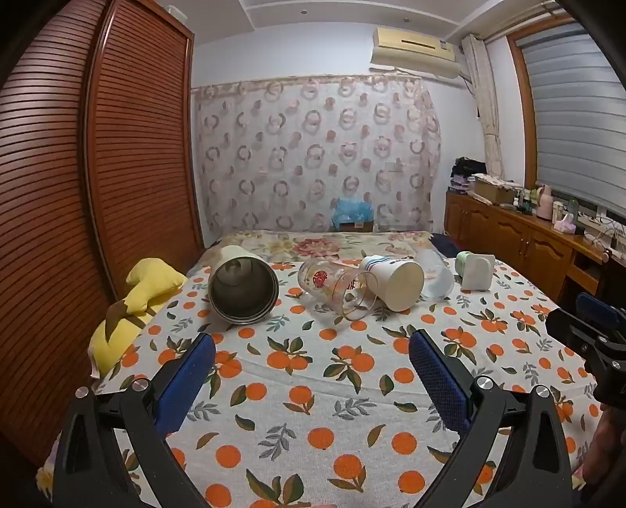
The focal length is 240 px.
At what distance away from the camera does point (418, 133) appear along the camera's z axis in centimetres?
184.5

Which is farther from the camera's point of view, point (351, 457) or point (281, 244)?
point (281, 244)

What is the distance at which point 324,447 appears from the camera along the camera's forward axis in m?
0.149

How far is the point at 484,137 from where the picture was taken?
5.145 feet

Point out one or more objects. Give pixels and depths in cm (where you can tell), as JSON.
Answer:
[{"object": "brown louvred wardrobe", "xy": [98, 176]}, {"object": "white striped paper cup", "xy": [393, 279], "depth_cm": 29.3}, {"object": "white-green square cup", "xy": [475, 270], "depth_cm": 33.6}, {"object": "wooden sideboard", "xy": [528, 242]}, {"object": "orange-print tablecloth", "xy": [313, 391], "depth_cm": 20.4}, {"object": "yellow pillow", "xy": [133, 309], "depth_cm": 43.2}]

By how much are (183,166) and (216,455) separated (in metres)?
1.340

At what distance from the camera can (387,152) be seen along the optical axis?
77.24 inches

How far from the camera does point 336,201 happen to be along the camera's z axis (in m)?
2.176

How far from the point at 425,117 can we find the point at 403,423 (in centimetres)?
243.6

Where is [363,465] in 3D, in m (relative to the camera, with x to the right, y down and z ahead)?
(0.038, 0.149, 0.130)

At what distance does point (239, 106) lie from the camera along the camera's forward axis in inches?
70.63

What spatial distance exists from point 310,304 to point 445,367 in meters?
0.274

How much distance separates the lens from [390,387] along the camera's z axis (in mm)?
200

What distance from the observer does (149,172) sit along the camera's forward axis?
0.809m

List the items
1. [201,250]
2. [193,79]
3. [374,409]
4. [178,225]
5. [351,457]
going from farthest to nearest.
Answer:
[193,79] > [201,250] > [178,225] > [374,409] > [351,457]

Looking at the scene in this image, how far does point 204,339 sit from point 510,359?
1.011 feet

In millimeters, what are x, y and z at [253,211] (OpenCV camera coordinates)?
(-568, -517, 2213)

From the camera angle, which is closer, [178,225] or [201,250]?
[178,225]
